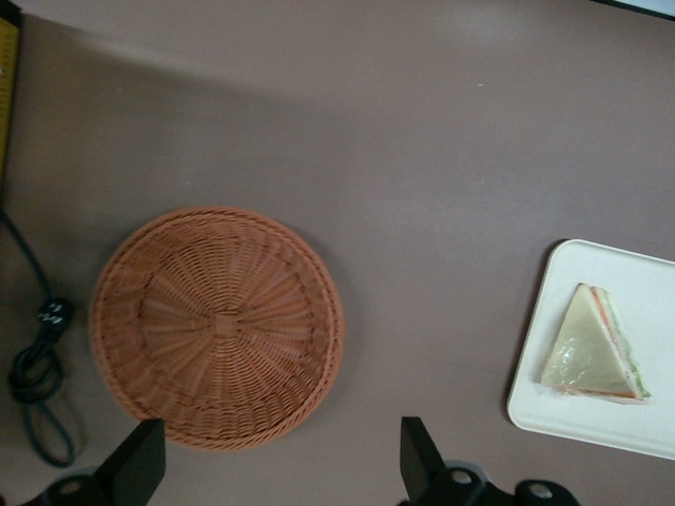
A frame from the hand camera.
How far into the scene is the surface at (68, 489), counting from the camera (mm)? Around 97 millimetres.
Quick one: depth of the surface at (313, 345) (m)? Around 0.512 metres.
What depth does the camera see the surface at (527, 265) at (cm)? Around 53.8 centimetres.
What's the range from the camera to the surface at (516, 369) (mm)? Around 552 millimetres.
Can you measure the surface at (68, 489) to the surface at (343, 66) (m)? Around 0.505 metres.
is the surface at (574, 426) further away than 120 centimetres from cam No.
